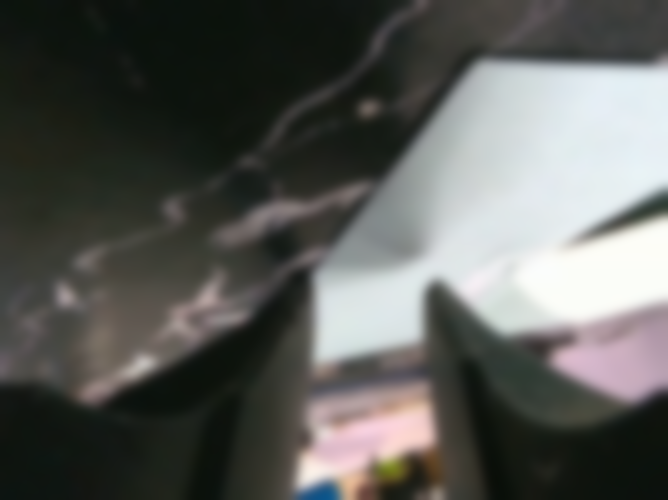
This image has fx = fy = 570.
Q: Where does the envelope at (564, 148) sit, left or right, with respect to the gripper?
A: right
